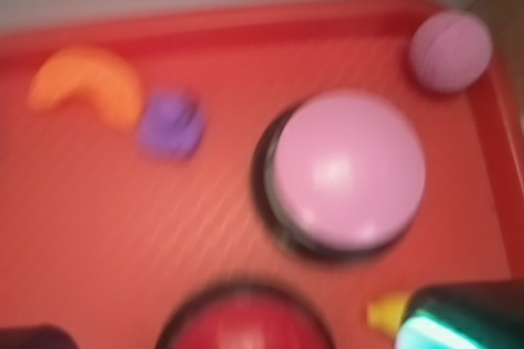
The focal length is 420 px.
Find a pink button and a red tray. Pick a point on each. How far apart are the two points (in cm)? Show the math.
Pink button: at (349, 156), depth ≈ 19.0 cm
Red tray: at (88, 236), depth ≈ 20.8 cm
Gap in the image plane ≈ 13.1 cm
Depth gap = 20.8 - 19.0 = 1.8 cm
Distance = √(gap in the image plane² + depth gap²) = √(13.1² + 1.8²) = 13.2 cm
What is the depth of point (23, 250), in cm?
20.4
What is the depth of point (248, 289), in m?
0.195
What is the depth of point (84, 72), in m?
0.215
